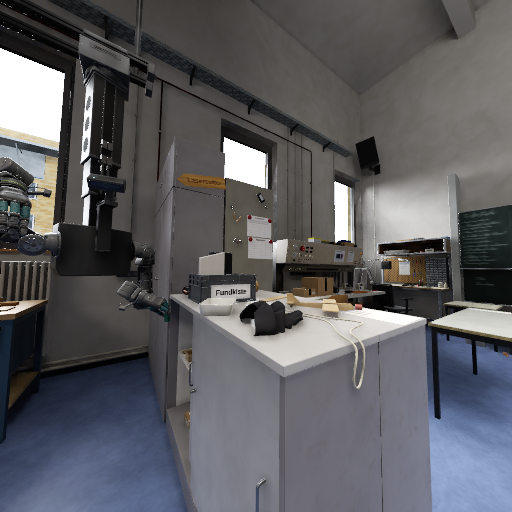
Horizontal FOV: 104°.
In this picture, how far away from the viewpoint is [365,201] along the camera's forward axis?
18.374 ft

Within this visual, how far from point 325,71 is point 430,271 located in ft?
17.629

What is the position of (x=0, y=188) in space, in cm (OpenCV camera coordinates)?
(-71.0, -18.8, 55.6)

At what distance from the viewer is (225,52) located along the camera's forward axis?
348.1cm

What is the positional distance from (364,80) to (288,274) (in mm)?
5777

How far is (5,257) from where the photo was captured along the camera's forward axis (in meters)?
2.000

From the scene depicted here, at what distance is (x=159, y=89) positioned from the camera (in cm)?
286.3

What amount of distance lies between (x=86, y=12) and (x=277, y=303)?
3.991 m

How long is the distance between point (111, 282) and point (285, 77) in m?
5.098

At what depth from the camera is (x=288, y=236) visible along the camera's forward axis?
4093 mm

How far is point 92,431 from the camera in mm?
1431

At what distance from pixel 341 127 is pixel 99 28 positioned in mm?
5100

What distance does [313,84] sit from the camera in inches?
186.92

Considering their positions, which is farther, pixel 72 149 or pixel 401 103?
pixel 401 103

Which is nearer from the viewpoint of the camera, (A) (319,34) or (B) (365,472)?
(B) (365,472)

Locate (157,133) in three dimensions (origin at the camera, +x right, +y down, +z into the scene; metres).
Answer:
(-1.391, -1.730, 2.822)

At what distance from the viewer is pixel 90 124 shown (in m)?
1.078

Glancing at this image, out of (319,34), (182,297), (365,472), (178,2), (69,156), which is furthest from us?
(319,34)

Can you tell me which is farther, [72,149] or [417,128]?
[417,128]

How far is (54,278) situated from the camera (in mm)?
2126

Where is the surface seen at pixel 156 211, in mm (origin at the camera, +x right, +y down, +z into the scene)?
(-1233, -551, 2476)

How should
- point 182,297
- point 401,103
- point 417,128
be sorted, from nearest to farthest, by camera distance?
point 182,297 < point 417,128 < point 401,103

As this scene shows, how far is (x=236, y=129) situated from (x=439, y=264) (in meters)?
4.762
